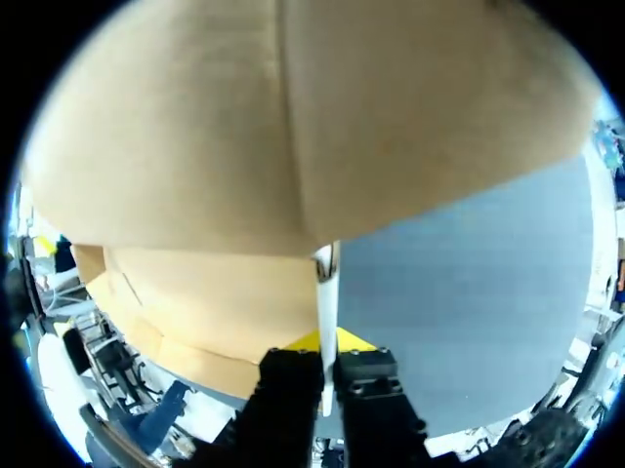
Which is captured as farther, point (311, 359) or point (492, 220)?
point (492, 220)

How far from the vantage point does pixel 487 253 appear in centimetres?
14.9

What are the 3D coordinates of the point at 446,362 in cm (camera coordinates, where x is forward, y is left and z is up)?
(15.9, -12.2, -11.4)

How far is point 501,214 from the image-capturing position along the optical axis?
0.144 metres

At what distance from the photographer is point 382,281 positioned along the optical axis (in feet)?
0.544

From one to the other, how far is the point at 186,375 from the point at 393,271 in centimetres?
22.1

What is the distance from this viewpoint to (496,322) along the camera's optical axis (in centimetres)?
14.8

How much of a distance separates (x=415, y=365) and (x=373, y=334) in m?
0.059

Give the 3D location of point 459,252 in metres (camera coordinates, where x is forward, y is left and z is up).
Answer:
(0.154, -0.117, -0.002)

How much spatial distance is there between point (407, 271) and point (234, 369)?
0.578 feet

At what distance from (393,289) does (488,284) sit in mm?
101

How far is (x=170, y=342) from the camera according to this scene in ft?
0.510

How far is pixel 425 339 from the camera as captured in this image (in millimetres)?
162

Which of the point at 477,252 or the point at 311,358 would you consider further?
the point at 477,252

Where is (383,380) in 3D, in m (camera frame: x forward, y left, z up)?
(0.060, -0.020, -0.047)

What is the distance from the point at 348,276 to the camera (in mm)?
169

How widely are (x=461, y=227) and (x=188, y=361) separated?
0.949ft

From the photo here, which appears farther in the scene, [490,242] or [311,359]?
[490,242]

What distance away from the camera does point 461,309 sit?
155 millimetres

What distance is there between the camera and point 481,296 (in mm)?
151

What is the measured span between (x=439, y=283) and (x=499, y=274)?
0.072m
